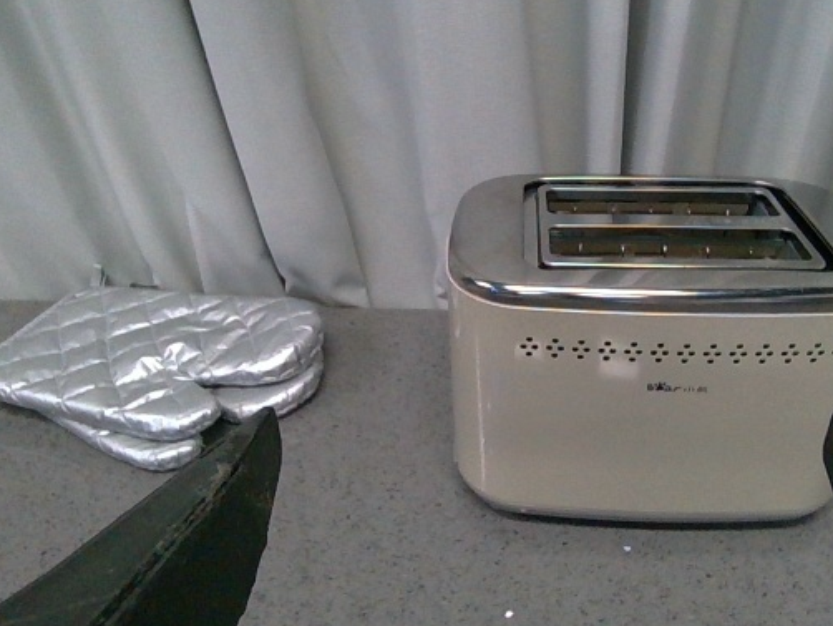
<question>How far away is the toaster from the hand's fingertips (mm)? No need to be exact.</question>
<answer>245 millimetres</answer>
